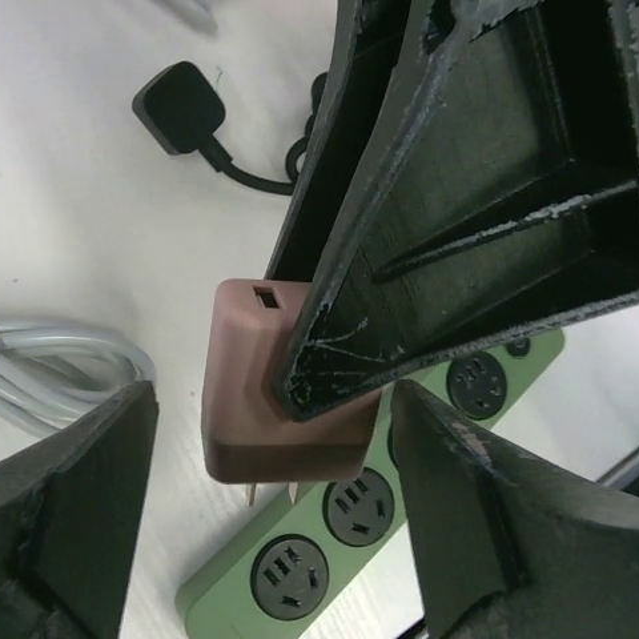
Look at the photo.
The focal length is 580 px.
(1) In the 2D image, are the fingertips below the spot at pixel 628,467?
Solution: No.
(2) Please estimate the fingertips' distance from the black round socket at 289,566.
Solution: The gap is 138 mm.
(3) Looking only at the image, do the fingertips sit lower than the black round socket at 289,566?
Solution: No.
